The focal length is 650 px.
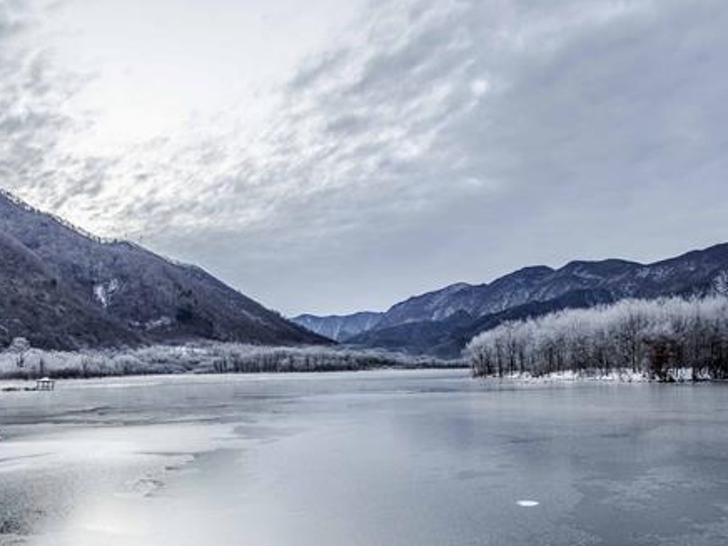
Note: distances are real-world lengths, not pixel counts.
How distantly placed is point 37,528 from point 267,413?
101 ft

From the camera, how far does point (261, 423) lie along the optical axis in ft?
117

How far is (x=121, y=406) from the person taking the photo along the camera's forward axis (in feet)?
181

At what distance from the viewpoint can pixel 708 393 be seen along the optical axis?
57041 millimetres

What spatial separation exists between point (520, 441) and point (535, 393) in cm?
4314

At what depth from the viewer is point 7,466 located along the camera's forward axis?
22.4 meters

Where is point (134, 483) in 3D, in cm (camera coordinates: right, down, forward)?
(-605, 570, 1774)

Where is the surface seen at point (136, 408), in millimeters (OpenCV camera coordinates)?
(-17493, 10771, 52148)

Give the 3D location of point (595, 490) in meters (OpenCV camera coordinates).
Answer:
(5.47, 5.12, 14.51)

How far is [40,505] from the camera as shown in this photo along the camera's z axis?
15483mm

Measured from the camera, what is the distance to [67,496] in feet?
53.4

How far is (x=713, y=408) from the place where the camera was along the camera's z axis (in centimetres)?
3891

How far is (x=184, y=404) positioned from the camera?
183 ft

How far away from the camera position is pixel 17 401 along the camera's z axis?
238 feet
